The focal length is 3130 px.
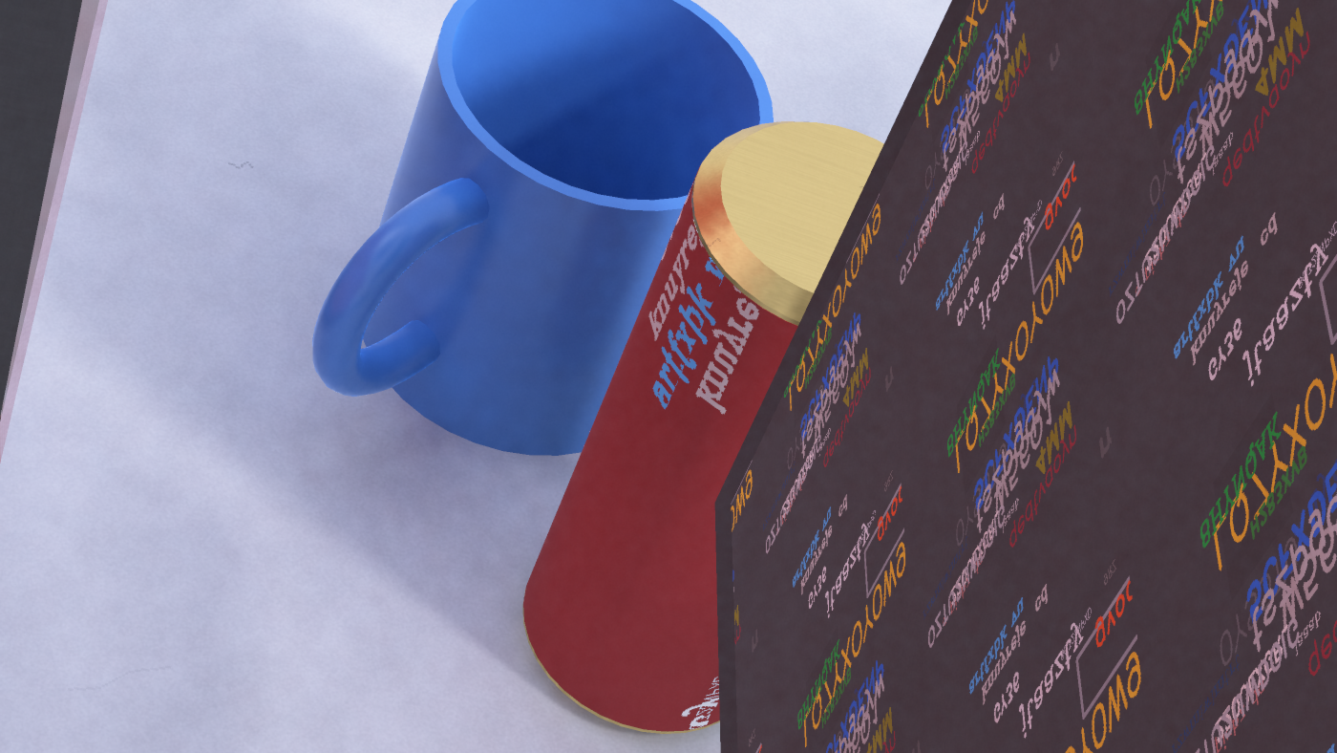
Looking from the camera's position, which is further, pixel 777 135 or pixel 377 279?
pixel 377 279

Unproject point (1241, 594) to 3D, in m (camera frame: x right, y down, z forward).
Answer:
(0.060, 0.023, 0.328)

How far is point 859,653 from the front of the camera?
1.502ft

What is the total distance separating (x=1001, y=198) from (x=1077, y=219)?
33mm

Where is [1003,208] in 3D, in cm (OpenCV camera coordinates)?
(4.6, -2.3, 43.0)

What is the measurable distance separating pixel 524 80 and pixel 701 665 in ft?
0.483

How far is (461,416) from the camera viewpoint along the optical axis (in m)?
0.682

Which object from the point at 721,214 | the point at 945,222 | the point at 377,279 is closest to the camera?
the point at 945,222

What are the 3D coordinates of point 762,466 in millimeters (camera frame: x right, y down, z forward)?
(16, 15, 533)

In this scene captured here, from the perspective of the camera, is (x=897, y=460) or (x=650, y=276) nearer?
(x=897, y=460)

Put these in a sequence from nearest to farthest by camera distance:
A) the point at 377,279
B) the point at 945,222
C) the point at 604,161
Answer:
the point at 945,222
the point at 377,279
the point at 604,161

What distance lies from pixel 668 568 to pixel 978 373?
187 mm

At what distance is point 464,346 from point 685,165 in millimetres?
69

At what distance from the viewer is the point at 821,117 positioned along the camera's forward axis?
78.9 cm

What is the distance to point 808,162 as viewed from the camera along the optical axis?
574mm

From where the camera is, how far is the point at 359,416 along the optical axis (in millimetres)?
682

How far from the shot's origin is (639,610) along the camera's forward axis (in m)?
0.617

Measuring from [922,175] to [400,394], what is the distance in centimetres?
24.0

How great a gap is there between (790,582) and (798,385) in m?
0.036

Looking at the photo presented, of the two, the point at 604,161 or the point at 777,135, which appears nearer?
the point at 777,135

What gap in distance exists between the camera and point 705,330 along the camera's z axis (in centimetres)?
56.5

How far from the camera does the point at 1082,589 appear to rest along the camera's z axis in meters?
0.374

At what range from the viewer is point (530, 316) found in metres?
0.656
